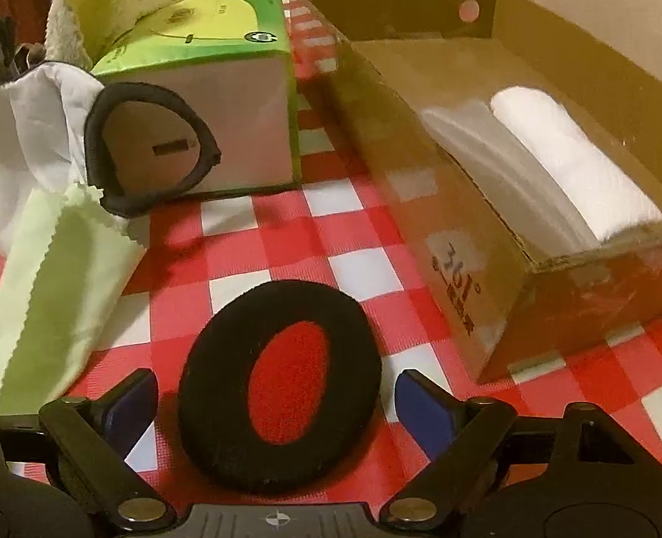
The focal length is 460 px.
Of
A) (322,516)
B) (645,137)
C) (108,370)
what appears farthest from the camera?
(645,137)

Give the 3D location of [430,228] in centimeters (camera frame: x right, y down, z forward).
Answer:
(4.1, -1.6, 18.6)

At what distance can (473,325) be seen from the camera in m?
0.164

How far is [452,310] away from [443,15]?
0.343 meters

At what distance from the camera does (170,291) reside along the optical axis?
0.651 ft

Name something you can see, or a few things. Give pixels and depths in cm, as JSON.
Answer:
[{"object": "cardboard box", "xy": [513, 272], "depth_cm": 13.2}, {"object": "rolled white towel", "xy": [569, 176], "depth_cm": 21.6}, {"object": "green tissue box", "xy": [217, 105], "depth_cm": 19.9}]

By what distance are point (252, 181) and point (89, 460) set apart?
0.184 m

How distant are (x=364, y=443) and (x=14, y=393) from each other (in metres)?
0.133

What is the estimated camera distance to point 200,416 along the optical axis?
0.491ft

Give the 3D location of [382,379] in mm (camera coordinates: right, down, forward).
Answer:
(20, 42, 172)

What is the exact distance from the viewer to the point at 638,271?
14.3 cm

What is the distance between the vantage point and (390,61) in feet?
1.189

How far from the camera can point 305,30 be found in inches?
12.28

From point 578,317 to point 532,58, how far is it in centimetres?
31.9

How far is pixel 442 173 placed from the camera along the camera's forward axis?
16.2cm

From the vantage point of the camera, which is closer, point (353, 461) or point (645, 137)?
point (353, 461)

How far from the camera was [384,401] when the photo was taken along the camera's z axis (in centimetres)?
16.5

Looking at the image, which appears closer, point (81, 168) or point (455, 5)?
point (81, 168)
